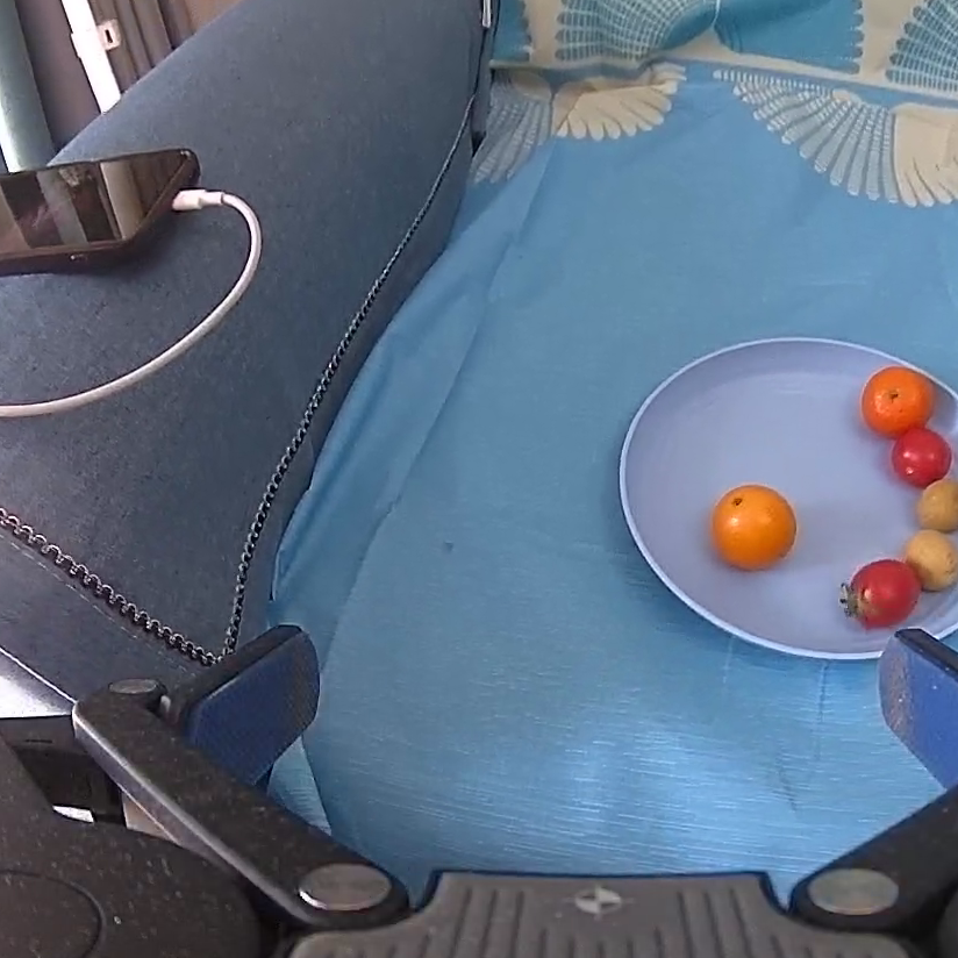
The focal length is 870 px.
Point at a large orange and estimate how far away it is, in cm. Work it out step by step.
Position in the image: (755, 523)
Edges: (710, 527), (795, 527)
Size in pixels = 795 - 710 = 85 px
Real size ~ 3.7 cm
Distance = focal length * real size / size in pixels = 870 * 3.7 / 85 = 37.9 cm
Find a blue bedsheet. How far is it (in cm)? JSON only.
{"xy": [522, 707], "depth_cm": 34.0}
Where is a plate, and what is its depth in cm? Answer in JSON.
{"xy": [755, 413], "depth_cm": 43.9}
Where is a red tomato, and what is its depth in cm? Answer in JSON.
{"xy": [884, 592], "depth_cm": 34.6}
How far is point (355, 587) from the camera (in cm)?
38.0
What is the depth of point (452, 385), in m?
0.467
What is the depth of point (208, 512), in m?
0.322
